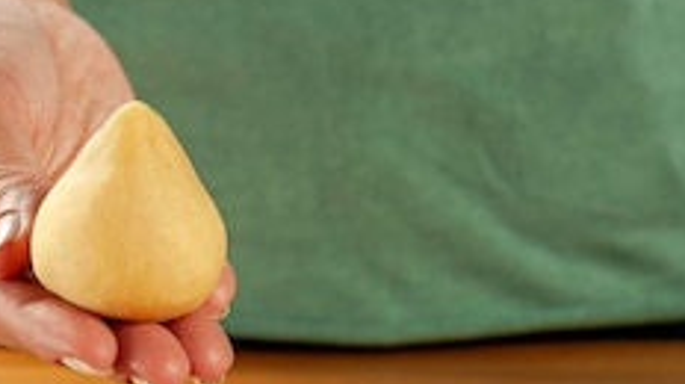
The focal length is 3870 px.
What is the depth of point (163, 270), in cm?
122.5
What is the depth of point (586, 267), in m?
1.55
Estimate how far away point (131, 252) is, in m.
1.21
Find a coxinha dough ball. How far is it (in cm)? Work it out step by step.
Pixel: (131, 225)
Opposite edges: (128, 104), (134, 320)
Apparent size = √((134 - 128)² + (320 - 104)²) = 216 px
Real size ≈ 6.8 cm
Distance from the camera = focal length · real size / apparent size = 3870 · 6.8 / 216 = 121.8 cm
